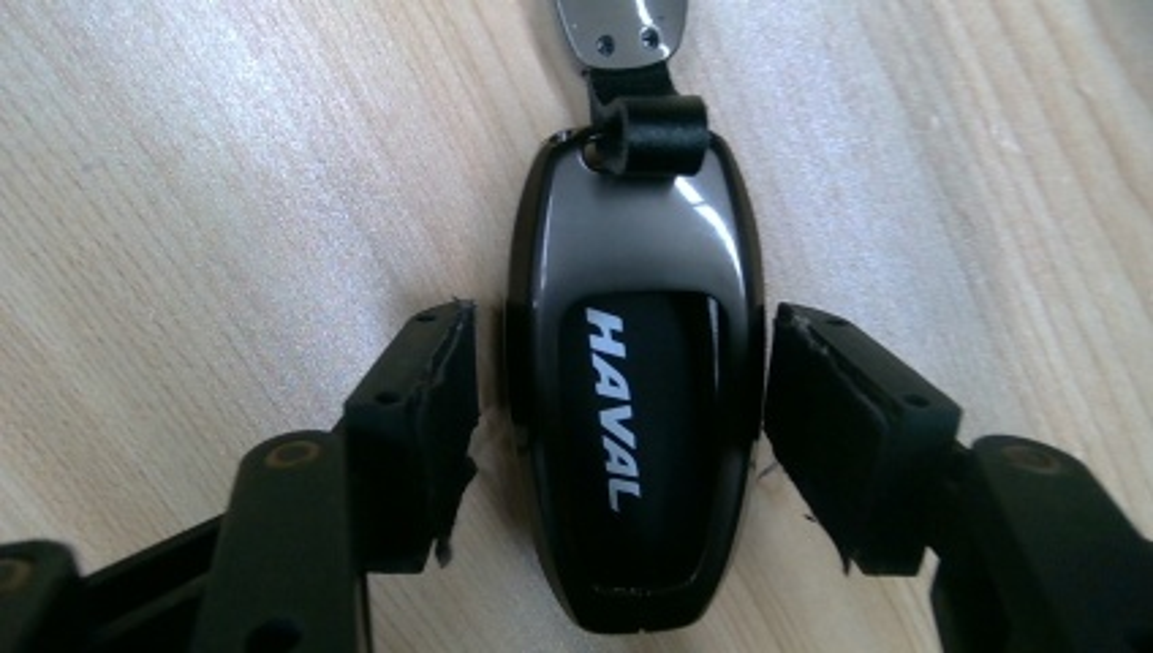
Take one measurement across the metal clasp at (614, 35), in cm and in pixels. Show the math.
Real span: about 2.0 cm
Endpoints: (566, 35), (681, 35)
Apparent span = 681 - 566 = 115 px
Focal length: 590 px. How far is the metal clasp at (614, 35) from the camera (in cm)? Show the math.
Distance = focal length * real span / apparent span = 590 * 2.0 / 115 = 10.3 cm
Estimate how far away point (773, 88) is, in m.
0.109
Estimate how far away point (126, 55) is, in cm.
10.1
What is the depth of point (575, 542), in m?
0.105
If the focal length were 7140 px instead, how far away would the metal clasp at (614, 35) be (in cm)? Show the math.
Distance = focal length * real span / apparent span = 7140 * 2.0 / 115 = 124.2 cm
